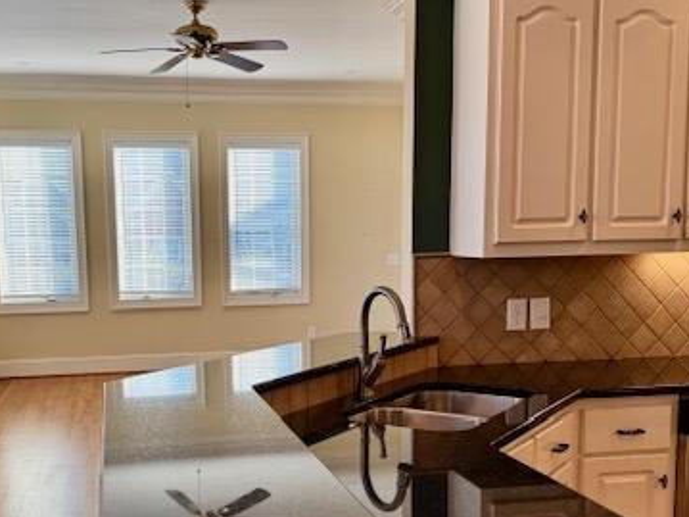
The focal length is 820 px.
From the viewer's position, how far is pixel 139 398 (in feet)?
6.69

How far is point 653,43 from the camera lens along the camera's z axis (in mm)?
3119

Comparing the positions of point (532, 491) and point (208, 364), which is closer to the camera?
point (532, 491)

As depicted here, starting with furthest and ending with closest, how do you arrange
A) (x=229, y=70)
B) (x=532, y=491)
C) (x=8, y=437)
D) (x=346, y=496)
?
(x=229, y=70) → (x=8, y=437) → (x=532, y=491) → (x=346, y=496)

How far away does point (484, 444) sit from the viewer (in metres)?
2.08

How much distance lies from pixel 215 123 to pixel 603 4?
18.7 feet

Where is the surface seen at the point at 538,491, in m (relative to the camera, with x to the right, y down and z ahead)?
(0.39, 0.47, 1.65)

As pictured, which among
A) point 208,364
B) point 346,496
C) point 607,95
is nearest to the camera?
point 346,496

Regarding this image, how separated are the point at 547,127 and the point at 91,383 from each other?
5.67 metres

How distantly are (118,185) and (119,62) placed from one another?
132 cm

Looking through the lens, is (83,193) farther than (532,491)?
Yes

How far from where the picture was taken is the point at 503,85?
9.87ft

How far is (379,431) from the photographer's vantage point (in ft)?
7.34

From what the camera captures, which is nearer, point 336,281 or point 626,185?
point 626,185

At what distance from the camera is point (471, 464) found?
187 centimetres

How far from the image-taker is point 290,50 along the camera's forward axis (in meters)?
7.07

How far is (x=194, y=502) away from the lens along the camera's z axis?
1.20 m

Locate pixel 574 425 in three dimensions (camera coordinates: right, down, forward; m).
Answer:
(0.77, 0.56, 2.79)

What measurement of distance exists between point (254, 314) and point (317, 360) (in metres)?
5.82

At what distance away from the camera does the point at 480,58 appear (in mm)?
3054

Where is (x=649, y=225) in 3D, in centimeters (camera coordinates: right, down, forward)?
(111, -11, 316)

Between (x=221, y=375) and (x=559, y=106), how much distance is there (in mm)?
1577

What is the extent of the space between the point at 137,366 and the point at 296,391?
6.00m
